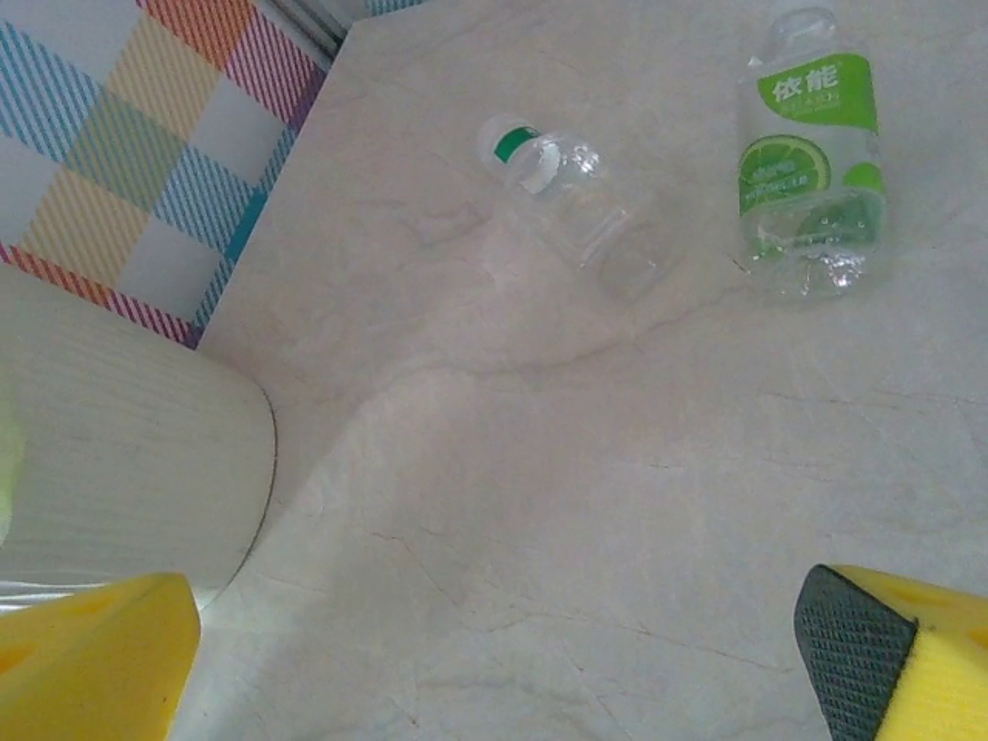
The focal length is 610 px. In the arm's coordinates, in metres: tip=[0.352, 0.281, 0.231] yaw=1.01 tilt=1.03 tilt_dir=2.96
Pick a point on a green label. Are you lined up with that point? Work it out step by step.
Green label: pixel (811, 155)
Where the gripper would land if lowered vertically: (766, 644)
Error right in the picture: about 0.068 m
Error up in the picture: about 0.189 m
Picture right, in the arm's axes = (cos(yaw), sin(yaw)) = (cos(1.01), sin(1.01)) = (0.532, 0.847)
Picture up, in the arm's axes = (-sin(yaw), cos(yaw)) = (-0.847, 0.532)
Move = error right * picture right + error up * picture up = 0.068 * (0.532, 0.847) + 0.189 * (-0.847, 0.532) = (-0.124, 0.158) m
Goal = tip + move = (0.352, 0.281) + (-0.124, 0.158) = (0.228, 0.439) m
Length of the move = sqrt((-0.124)^2 + 0.158^2) = 0.201 m
Lined up (within 0.02 m)? 0.201 >= 0.02, so no
